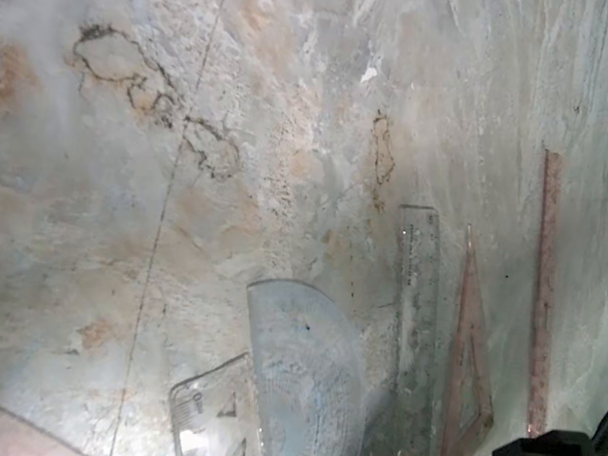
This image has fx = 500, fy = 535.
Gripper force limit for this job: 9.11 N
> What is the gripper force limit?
The gripper force limit is 9.11 N.
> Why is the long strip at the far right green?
It's pinkish, not green.
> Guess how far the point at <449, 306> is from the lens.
10.3in
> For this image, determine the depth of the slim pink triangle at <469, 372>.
11.1in
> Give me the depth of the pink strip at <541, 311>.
13.9in
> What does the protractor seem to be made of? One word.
Plastic
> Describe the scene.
Several see-through drawing tools, including a protractor, a ruler and a set square, lie on a mottled grey surface with rusty patches. Some are clear and others are pinkish. A dark object pokes in at the bottom right corner.
